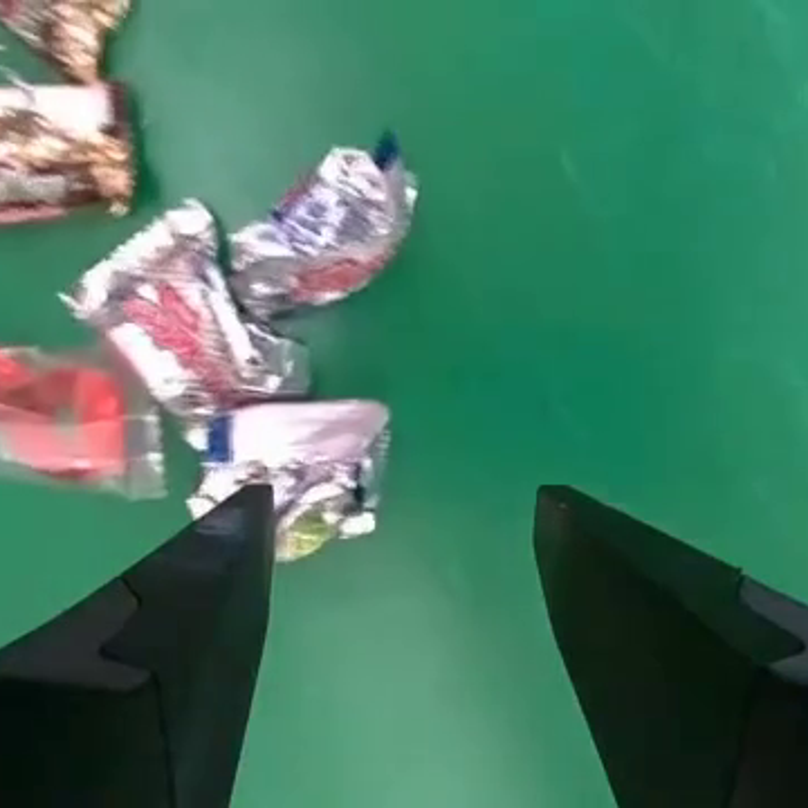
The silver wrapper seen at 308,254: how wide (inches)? 1.0 in
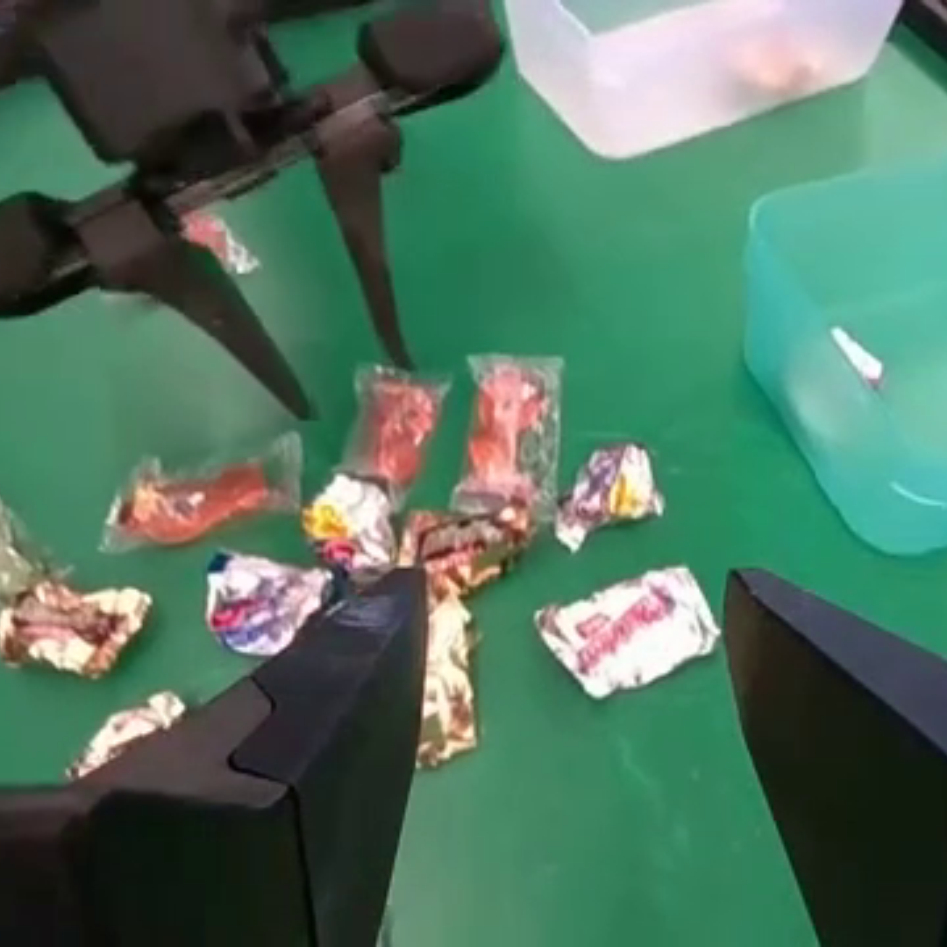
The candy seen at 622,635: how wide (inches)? 1.2 in
